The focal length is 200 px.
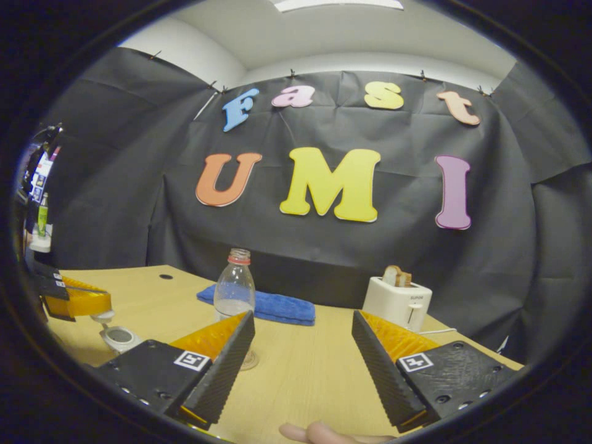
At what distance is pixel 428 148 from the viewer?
590mm

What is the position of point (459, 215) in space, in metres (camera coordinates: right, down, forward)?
(0.542, -0.029, 0.497)

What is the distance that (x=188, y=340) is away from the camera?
8.2 centimetres

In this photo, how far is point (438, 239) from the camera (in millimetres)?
532

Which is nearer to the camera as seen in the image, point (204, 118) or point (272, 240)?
point (272, 240)

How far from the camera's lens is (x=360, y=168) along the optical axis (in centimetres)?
68.1

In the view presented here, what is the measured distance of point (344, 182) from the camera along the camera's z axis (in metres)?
0.692

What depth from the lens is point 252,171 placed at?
853 mm

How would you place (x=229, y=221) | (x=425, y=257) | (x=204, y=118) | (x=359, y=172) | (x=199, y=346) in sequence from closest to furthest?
(x=199, y=346) → (x=425, y=257) → (x=359, y=172) → (x=229, y=221) → (x=204, y=118)

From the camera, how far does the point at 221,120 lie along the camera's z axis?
3.444 feet

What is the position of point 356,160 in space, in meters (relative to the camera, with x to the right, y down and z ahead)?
(0.226, -0.264, 0.692)

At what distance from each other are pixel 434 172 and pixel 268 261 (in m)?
0.718

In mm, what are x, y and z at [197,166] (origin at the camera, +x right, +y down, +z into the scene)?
(-550, -349, 971)

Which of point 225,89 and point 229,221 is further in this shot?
point 225,89

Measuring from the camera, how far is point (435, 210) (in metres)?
0.543

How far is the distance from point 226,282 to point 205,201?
0.753 metres

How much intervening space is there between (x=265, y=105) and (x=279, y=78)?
0.369m

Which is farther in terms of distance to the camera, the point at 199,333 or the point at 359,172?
the point at 359,172

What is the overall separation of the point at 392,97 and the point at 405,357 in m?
1.080

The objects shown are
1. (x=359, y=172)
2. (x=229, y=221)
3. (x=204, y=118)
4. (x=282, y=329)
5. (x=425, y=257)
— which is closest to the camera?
(x=282, y=329)

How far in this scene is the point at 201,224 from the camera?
84.5 cm

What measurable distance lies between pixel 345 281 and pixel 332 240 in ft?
0.557

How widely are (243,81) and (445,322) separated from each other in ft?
6.791
